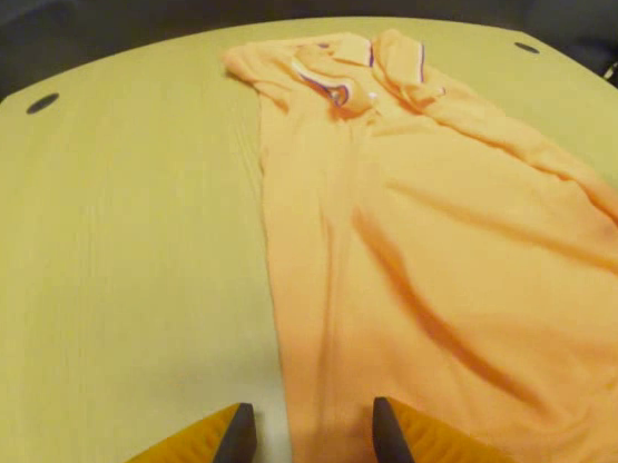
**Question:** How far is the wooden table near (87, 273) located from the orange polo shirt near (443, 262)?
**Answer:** Looks like 22.5 centimeters.

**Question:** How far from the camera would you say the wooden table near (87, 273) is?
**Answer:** The camera is 20.2 centimeters from the wooden table near (87, 273).

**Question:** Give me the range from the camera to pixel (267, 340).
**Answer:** Its depth is about 17.3 centimeters.

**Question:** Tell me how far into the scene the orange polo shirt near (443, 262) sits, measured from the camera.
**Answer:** The camera is 19.3 centimeters from the orange polo shirt near (443, 262).

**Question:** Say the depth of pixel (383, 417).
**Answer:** 11.9 centimeters.

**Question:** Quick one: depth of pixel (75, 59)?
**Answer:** Around 48.7 centimeters.

